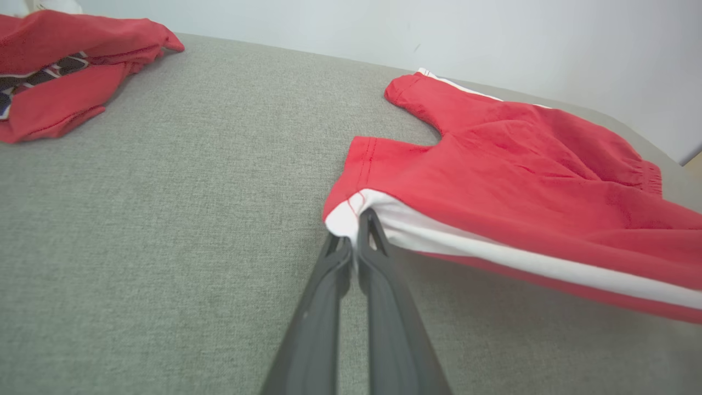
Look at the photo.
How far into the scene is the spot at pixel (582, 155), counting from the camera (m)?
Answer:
Maybe 0.279 m.
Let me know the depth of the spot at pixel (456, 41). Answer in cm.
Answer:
Roughly 56.5 cm.
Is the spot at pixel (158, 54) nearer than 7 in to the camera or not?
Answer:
no
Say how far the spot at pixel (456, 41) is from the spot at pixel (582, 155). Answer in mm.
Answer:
About 419 mm, straight-line.
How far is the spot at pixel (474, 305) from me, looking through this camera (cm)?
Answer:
Its depth is about 16.6 cm.
